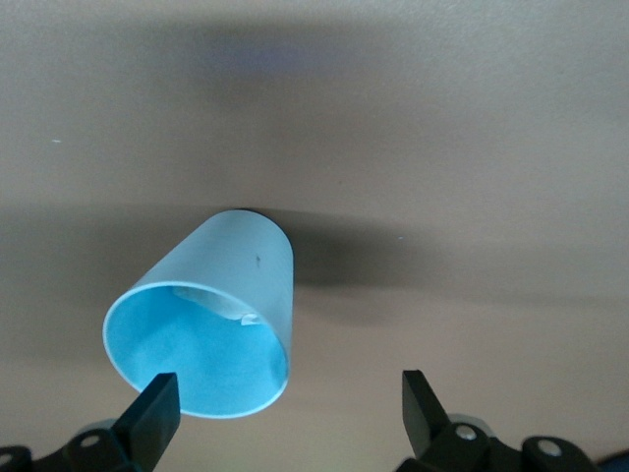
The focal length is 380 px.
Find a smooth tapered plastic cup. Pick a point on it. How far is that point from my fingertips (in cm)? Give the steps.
Where the fingertips would meet: at (291, 376), depth ≈ 16.4 cm
Smooth tapered plastic cup: at (206, 317), depth ≈ 20.7 cm
Forward = object depth - fingertip depth = 20.7 - 16.4 = 4.3 cm
Right of the fingertips ≈ -4.9 cm
Down from the fingertips ≈ -1.6 cm
Straight-line distance = √(forward² + right² + down²) = √(4.3² + (-4.9)² + (-1.6)²) = 6.7 cm
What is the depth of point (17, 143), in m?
0.201
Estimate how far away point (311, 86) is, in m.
0.173
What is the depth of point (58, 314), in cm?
26.3
